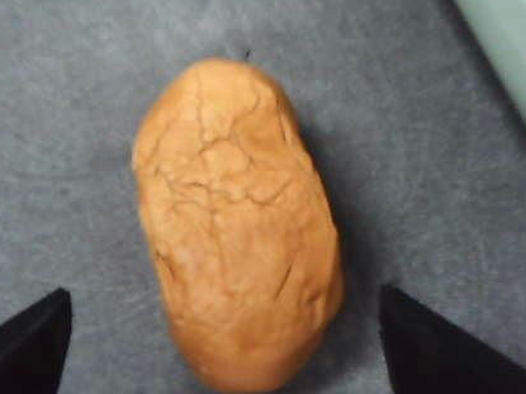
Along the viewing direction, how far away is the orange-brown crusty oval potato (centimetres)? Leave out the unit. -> 13.8
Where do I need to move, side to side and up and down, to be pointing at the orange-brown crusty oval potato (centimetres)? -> right 0.2 / up 1.0
